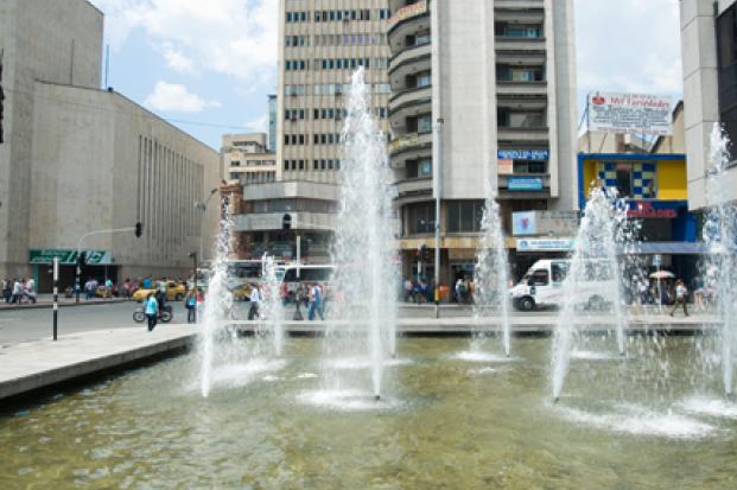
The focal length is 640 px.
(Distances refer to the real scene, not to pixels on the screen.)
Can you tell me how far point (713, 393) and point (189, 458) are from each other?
899cm

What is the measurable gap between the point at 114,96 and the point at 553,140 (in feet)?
142

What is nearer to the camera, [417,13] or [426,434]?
[426,434]

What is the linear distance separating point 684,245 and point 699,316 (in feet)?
49.1

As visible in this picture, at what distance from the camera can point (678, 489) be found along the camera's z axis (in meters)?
6.36

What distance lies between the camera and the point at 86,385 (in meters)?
12.9

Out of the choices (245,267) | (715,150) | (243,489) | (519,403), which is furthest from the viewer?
(245,267)

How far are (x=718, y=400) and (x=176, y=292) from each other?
1800 inches

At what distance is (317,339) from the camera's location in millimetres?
21074

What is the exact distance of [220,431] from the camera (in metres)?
8.96

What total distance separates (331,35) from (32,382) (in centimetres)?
7280

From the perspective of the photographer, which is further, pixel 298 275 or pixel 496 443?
pixel 298 275

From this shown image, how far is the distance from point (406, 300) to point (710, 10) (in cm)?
2582

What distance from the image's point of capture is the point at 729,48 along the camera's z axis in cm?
2560

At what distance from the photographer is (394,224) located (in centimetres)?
4982

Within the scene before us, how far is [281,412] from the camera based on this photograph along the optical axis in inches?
394

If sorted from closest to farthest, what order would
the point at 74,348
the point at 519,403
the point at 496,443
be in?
the point at 496,443, the point at 519,403, the point at 74,348

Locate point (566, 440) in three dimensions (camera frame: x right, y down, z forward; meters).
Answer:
(2.54, 2.50, 8.15)

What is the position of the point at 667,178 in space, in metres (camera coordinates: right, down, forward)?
(20.13, -4.48, 42.29)

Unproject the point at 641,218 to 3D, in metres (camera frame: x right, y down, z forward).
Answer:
(18.44, -1.77, 42.55)

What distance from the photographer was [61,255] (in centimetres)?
5951

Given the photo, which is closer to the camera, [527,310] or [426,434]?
[426,434]

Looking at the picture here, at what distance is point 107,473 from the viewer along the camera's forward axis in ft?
23.3
